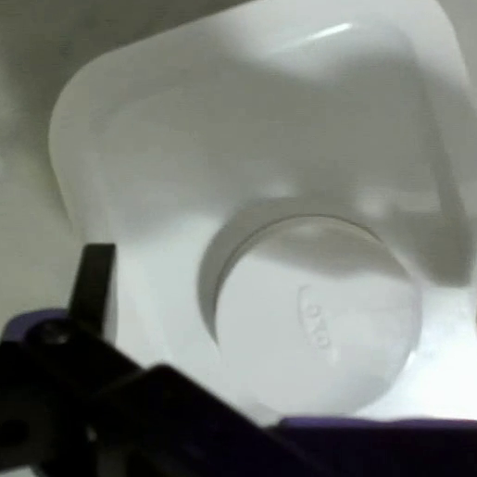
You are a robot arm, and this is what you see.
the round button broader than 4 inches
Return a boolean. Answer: False
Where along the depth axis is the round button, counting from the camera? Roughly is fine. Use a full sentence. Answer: As far as I can tell, the round button is 7 inches from the camera.
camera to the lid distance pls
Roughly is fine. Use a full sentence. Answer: In camera coordinates, the lid has a depth of 7 inches.
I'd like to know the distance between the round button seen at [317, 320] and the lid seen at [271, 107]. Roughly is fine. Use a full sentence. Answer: Measured point to point, the round button and the lid are 2 inches apart.
